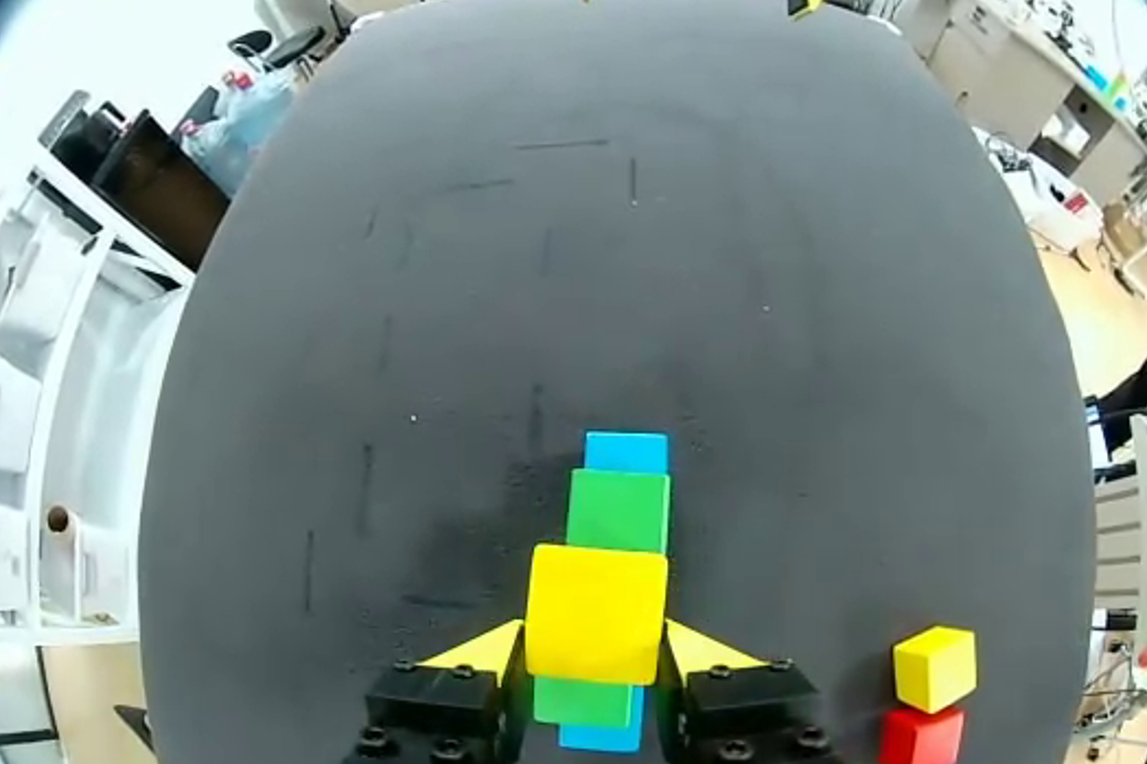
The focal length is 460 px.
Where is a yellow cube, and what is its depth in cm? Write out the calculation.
Location: (596, 611)
Edges: (528, 609), (661, 620)
Apparent size = √((661 - 528)² + (620 - 609)²) = 133 px
Actual size ≈ 3.2 cm
Depth = focal length · actual size / apparent size = 460 · 3.2 / 133 = 11.1 cm
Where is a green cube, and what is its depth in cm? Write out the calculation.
Location: (620, 508)
Edges: (571, 507), (669, 515)
Apparent size = √((669 - 571)² + (515 - 507)²) = 98 px
Actual size ≈ 3.0 cm
Depth = focal length · actual size / apparent size = 460 · 3.0 / 98 = 14.1 cm
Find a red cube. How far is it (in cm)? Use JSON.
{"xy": [916, 743], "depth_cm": 13.5}
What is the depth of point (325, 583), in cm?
19.7
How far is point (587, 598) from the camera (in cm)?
10.5
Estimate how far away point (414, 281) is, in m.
0.229
